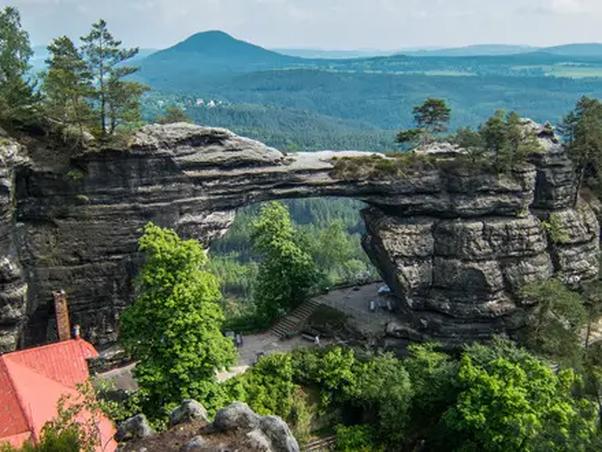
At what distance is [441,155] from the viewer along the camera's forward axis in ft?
127

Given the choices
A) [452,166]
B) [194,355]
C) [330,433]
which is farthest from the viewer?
[452,166]

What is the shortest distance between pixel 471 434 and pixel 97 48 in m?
27.8

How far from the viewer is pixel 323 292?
44.7 metres

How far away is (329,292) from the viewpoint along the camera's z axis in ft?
148

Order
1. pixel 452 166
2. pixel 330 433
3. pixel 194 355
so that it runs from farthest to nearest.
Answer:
pixel 452 166
pixel 330 433
pixel 194 355

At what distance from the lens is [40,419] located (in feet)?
73.7

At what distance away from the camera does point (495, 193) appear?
3679cm

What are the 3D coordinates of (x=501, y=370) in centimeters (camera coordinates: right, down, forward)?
(1001, 722, 2926)

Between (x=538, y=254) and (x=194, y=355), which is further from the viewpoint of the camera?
(x=538, y=254)

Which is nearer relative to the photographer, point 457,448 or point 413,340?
point 457,448

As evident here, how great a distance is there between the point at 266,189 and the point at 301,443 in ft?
48.9

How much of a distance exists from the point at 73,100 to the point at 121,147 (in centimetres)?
344

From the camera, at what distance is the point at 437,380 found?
31.0 m

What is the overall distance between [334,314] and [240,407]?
24852 millimetres

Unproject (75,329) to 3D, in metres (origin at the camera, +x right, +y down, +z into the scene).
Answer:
(-12.97, 5.95, 32.85)

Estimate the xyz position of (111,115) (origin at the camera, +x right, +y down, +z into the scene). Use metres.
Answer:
(-10.53, -6.12, 31.75)

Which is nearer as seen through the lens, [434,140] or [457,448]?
[457,448]

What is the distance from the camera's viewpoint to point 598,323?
39.5m

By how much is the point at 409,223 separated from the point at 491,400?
13.2 m

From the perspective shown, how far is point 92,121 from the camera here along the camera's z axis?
106 ft

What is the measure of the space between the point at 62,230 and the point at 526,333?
28.9 metres

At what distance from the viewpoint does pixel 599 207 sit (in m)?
40.6
